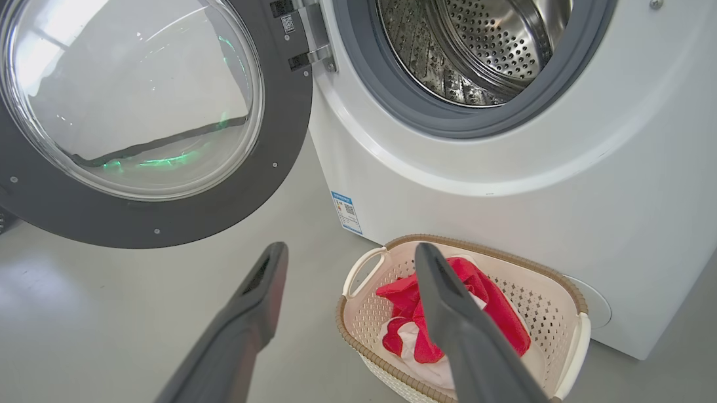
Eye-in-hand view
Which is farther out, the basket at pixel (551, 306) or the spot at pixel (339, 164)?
spot at pixel (339, 164)
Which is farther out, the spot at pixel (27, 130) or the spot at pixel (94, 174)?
spot at pixel (94, 174)
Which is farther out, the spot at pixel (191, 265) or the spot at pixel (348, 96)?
spot at pixel (191, 265)
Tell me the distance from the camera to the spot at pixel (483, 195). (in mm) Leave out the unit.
438
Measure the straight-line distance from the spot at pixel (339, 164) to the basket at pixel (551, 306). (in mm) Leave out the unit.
407
